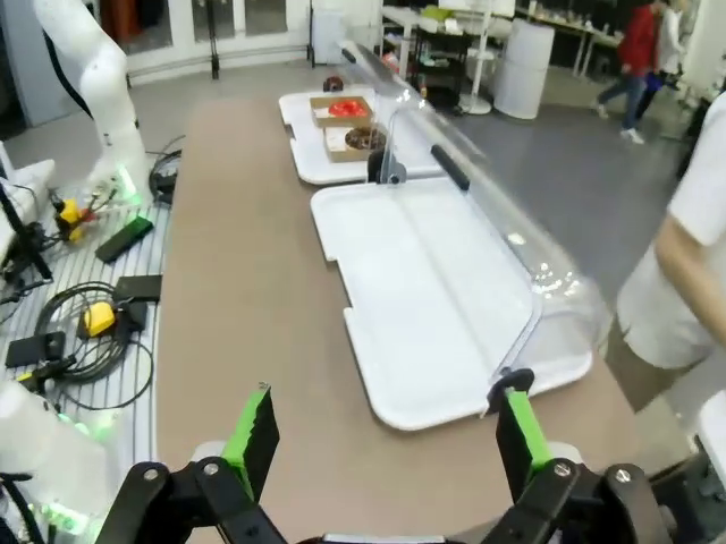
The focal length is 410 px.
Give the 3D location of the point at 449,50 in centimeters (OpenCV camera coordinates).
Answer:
(74.4, -179.0, 277.0)

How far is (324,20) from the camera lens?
319.3cm

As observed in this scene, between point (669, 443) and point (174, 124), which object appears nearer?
point (669, 443)

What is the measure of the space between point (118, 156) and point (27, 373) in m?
0.573

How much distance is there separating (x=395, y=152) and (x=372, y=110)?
0.272m

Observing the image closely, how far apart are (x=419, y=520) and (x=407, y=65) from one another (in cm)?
322.0

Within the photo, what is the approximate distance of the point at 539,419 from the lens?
41.8cm

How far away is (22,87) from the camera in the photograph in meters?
2.614

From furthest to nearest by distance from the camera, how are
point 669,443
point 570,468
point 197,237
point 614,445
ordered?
1. point 669,443
2. point 197,237
3. point 614,445
4. point 570,468

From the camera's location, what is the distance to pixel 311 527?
340mm

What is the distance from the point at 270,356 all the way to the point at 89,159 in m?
2.594

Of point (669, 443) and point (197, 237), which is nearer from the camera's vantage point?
point (197, 237)

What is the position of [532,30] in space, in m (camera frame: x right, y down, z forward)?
(1.299, -1.834, 2.395)

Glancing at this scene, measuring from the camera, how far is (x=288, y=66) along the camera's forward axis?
331.7cm

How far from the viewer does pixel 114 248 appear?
0.777 metres

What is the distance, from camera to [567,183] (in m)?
2.282

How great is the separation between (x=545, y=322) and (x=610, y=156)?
295.8cm

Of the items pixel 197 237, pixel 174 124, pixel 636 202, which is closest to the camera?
pixel 197 237

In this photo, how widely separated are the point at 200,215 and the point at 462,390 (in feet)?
1.670

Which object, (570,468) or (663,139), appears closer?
(570,468)

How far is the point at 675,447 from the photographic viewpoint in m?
0.987

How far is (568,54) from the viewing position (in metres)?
3.733

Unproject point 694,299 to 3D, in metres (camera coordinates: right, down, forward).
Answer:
(0.496, 0.023, 0.453)
